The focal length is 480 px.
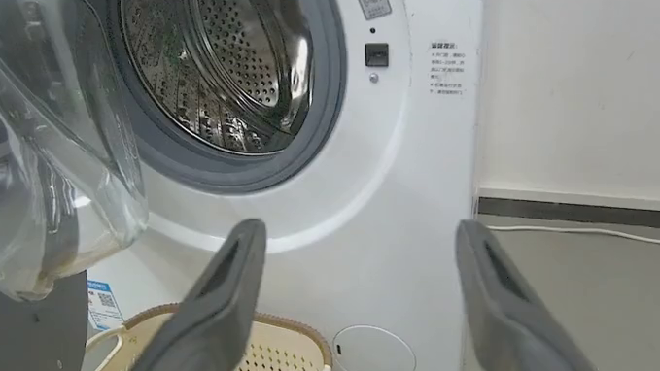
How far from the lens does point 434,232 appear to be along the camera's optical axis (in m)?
0.505

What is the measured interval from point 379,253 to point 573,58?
23.63 inches

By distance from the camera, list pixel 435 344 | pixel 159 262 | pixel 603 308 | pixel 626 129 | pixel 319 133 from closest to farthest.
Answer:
pixel 319 133 < pixel 435 344 < pixel 159 262 < pixel 603 308 < pixel 626 129

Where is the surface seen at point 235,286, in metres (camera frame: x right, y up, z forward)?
(-0.018, -0.019, 0.091)

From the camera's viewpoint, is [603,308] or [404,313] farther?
[603,308]

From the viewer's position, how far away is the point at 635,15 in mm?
808

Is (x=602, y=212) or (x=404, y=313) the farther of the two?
(x=602, y=212)

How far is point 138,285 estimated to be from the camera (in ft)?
2.333

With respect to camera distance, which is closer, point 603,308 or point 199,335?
point 199,335

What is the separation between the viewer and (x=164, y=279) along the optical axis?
2.243 feet

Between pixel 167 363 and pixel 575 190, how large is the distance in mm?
1054

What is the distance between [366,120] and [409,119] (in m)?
0.053

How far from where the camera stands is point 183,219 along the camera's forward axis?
63.9 cm

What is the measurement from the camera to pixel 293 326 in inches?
23.74

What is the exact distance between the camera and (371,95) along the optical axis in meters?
0.477

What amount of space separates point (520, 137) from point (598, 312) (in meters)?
0.372

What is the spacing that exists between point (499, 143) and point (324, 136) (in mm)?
595

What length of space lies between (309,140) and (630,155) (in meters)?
0.723

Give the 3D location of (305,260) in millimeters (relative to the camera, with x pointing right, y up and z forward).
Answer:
(-29, -91, 580)

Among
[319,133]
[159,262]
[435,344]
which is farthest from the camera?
[159,262]

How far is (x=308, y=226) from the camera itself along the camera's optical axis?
574mm

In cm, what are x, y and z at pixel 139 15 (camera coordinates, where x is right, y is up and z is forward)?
(-24.0, 21.5, 62.0)

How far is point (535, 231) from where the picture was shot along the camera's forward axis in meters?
1.004
